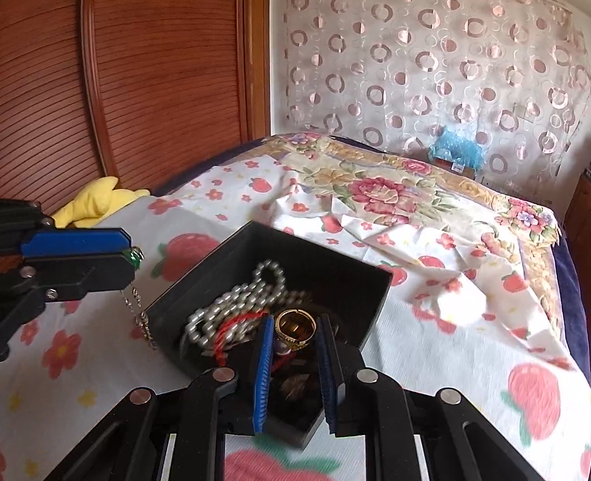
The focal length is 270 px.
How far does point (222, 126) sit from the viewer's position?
1119mm

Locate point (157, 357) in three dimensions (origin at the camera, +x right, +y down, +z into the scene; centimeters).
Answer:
(-11.2, 9.3, 18.7)

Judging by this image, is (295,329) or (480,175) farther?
(480,175)

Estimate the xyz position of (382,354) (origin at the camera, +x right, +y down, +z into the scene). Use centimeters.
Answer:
(6.8, 8.8, 19.1)

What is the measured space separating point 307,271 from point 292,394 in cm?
10.1

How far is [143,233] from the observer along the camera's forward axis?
1.050 ft

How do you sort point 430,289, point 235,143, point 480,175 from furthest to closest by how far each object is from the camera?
point 480,175
point 235,143
point 430,289

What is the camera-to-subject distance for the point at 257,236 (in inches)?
9.20

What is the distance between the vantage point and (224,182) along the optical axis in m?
0.877

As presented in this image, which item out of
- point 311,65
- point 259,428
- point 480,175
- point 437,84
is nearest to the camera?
point 259,428

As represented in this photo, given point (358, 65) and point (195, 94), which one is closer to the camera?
point (195, 94)

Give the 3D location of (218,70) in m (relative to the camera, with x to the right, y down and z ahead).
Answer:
(-0.324, -0.727, 0.965)

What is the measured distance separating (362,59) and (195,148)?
1.347 meters

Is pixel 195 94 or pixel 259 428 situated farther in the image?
pixel 195 94

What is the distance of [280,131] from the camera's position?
2.233 metres

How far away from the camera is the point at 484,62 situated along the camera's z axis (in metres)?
1.133

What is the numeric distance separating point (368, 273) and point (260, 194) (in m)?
0.747

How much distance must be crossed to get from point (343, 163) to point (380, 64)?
100.4 cm

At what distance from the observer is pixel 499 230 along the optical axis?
0.796m

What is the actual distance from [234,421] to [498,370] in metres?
0.225

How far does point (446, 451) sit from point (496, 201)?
1.228 m

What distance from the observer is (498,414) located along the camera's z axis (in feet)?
0.441

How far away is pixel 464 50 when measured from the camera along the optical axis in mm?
1163
